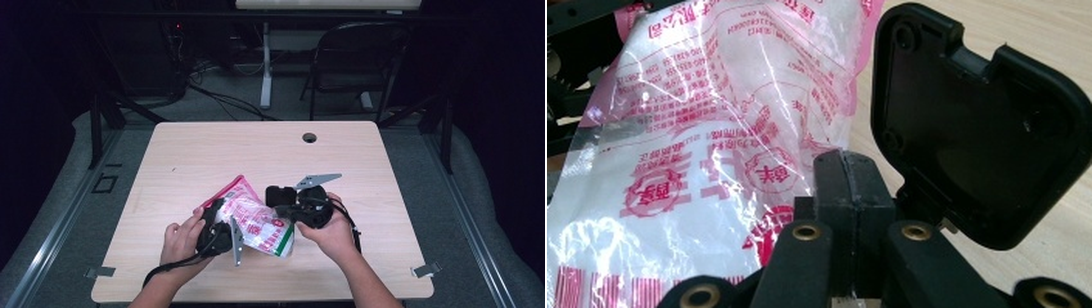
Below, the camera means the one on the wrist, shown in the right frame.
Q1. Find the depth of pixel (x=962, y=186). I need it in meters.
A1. 0.122 meters.

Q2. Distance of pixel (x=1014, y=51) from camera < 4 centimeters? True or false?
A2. False.

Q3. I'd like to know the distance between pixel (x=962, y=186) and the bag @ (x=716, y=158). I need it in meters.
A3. 0.092 meters.

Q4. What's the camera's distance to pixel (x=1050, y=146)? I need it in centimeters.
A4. 8.4 centimeters.

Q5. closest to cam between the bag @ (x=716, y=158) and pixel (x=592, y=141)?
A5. The bag @ (x=716, y=158).

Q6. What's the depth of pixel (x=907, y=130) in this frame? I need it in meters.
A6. 0.136 meters.

